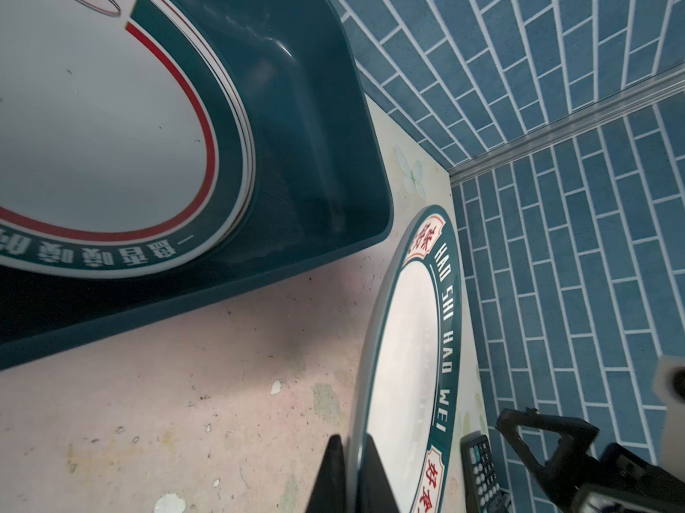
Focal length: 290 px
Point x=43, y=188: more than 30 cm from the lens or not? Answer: no
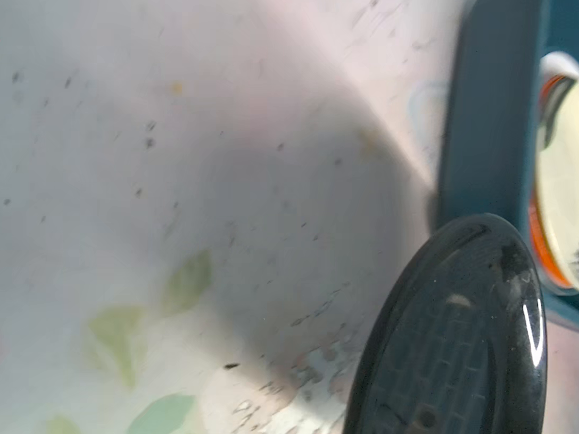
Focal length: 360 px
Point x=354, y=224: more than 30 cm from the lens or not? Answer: no
